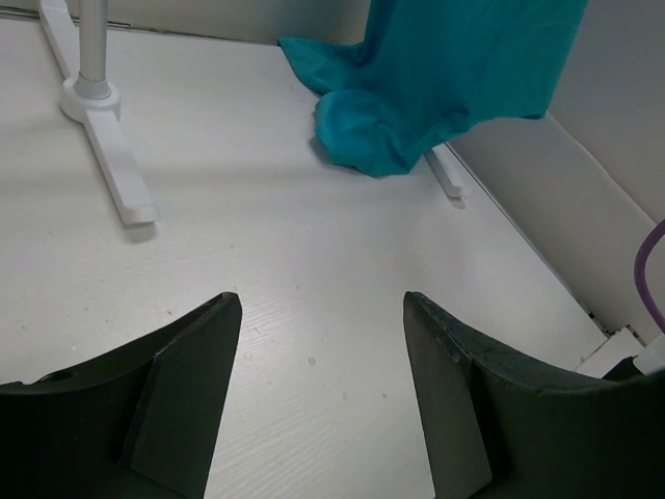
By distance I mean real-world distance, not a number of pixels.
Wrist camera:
Straight-line distance, the spot at pixel (543, 17) to the spot at pixel (97, 142): 49 cm.
Straight-line distance, the spot at pixel (367, 113) to the t-shirt at (436, 73): 12 cm.
Straight-line distance, the spot at pixel (439, 329) to the spot at pixel (177, 201): 40 cm.
Straight-line distance, the spot at pixel (447, 280) to the spot at pixel (448, 59): 31 cm.
Of the spot at pixel (367, 113) and the spot at pixel (448, 59), the one sitting further away is the spot at pixel (367, 113).
The z-distance from the camera to the t-shirt at (436, 73) is 60 cm.
